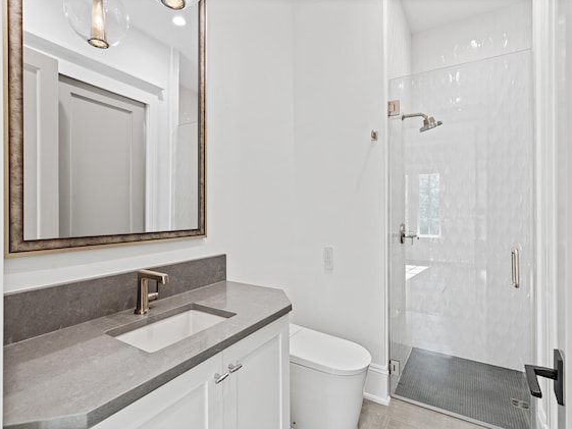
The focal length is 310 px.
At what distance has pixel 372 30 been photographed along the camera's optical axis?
82.3 inches

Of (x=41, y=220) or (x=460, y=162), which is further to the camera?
(x=460, y=162)

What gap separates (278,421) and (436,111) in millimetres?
2250

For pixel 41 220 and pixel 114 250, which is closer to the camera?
pixel 41 220

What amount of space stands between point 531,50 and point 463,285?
1.62 m

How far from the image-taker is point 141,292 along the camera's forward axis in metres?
1.22

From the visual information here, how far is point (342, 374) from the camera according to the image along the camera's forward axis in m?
1.56

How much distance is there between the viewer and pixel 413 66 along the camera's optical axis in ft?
9.72

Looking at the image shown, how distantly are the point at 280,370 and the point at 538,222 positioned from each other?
5.19 ft

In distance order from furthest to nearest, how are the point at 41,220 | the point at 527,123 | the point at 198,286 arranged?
the point at 527,123, the point at 198,286, the point at 41,220

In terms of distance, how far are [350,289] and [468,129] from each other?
4.77 ft

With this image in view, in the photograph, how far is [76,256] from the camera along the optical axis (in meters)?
1.12

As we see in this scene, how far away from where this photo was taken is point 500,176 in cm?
219

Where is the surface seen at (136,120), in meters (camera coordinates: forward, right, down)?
(1.34, -0.65, -0.41)

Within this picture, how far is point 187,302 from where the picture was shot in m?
1.35

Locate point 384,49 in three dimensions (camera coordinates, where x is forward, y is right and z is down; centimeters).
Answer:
(205, 65, -109)

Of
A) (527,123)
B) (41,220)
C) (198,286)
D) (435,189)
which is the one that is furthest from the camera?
(435,189)

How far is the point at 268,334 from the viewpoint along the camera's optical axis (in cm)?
122

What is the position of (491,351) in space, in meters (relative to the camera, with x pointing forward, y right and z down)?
(2.28, 1.51, 1.00)

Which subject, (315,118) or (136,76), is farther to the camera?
(315,118)

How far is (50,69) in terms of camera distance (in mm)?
1055

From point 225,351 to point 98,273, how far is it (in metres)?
0.60

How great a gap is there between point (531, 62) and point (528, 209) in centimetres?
89
